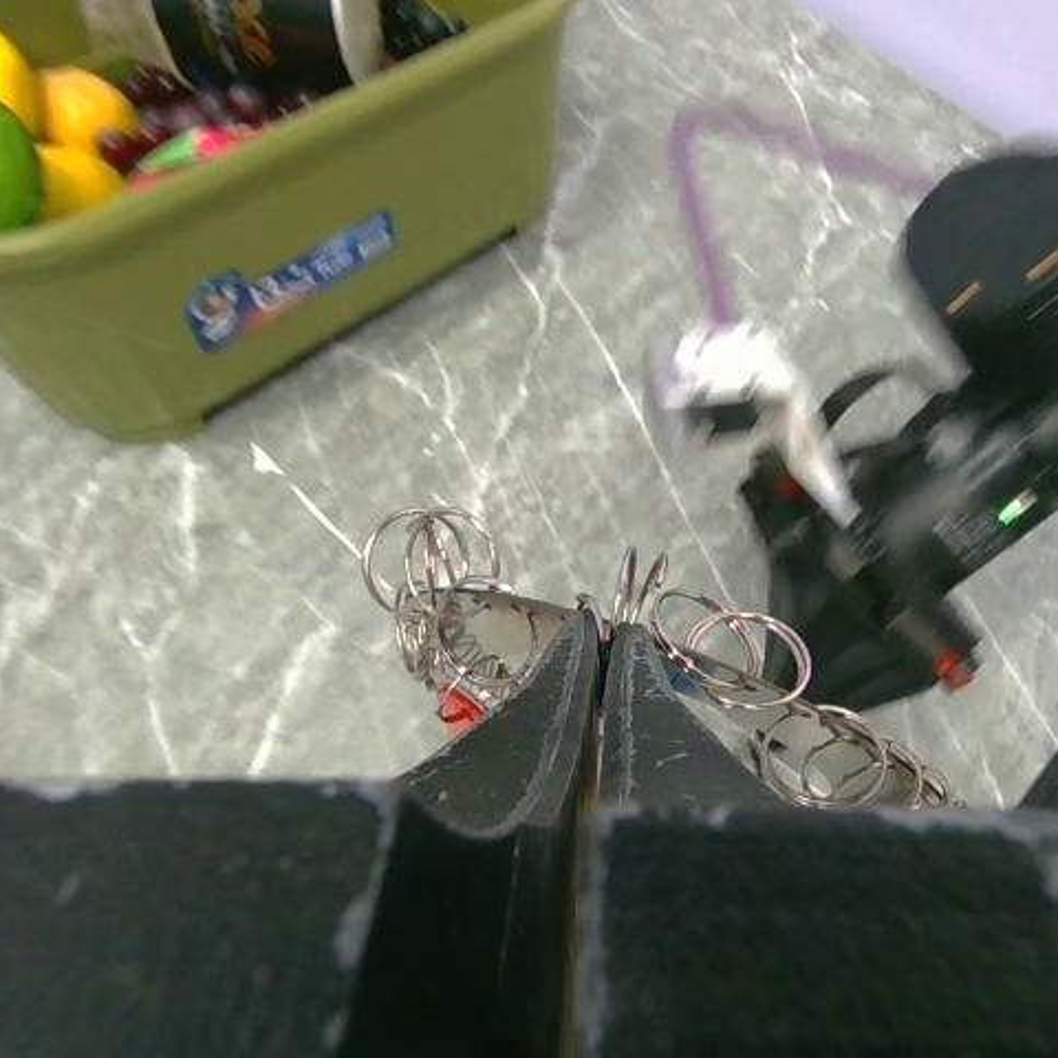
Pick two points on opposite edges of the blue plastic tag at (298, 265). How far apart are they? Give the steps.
Physical size ≈ 11.8 cm
Opposite edges: (189, 328), (388, 214)
Size in pixels = sqrt((388 - 189)^2 + (328 - 214)^2) = 229 px
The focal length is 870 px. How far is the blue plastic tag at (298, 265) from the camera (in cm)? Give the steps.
Distance from the camera = focal length * physical size / size in pixels = 870 * 11.8 / 229 = 44.8 cm
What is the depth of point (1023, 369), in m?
0.25
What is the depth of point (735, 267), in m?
0.59
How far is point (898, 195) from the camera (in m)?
0.64
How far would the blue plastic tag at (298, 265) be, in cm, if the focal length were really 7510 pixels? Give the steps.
Distance from the camera = focal length * physical size / size in pixels = 7510 * 11.8 / 229 = 387.0 cm
